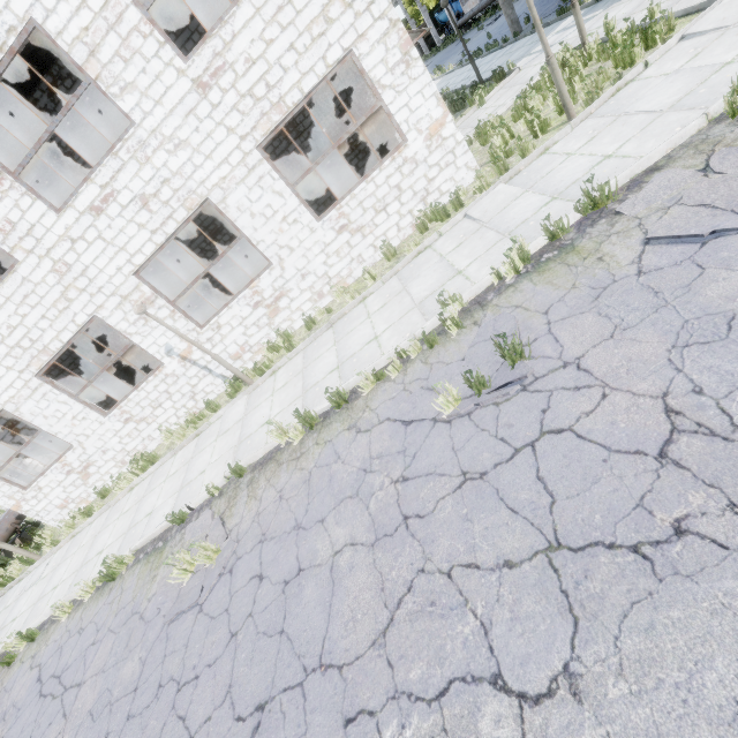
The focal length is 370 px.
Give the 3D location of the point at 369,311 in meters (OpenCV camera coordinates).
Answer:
(0.01, -1.30, 8.38)

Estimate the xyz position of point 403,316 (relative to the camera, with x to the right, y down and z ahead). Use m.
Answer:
(0.66, -1.02, 7.20)

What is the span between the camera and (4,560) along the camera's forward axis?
15578 millimetres

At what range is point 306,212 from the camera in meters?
9.32

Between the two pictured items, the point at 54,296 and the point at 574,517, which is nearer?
the point at 574,517

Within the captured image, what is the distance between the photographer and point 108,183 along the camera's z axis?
332 inches

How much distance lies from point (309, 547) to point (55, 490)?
1302cm

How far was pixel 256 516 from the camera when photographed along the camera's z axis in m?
6.00

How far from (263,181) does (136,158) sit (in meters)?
2.74

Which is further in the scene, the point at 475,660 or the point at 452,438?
the point at 452,438

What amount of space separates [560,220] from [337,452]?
482 centimetres

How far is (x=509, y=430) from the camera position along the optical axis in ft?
13.0

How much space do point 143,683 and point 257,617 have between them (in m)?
2.26

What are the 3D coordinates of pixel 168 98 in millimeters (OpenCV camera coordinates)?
(-4227, -5714, 7797)

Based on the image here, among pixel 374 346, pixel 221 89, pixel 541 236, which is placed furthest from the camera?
pixel 221 89

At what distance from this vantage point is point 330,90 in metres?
15.6

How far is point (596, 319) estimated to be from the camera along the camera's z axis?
418 cm

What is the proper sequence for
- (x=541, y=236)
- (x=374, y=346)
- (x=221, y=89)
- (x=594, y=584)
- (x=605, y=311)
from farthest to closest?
(x=221, y=89)
(x=374, y=346)
(x=541, y=236)
(x=605, y=311)
(x=594, y=584)

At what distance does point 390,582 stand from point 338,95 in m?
18.3

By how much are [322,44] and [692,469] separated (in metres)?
9.61

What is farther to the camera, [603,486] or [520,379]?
[520,379]

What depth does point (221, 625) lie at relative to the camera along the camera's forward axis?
4.87 meters

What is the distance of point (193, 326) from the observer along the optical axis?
1045cm
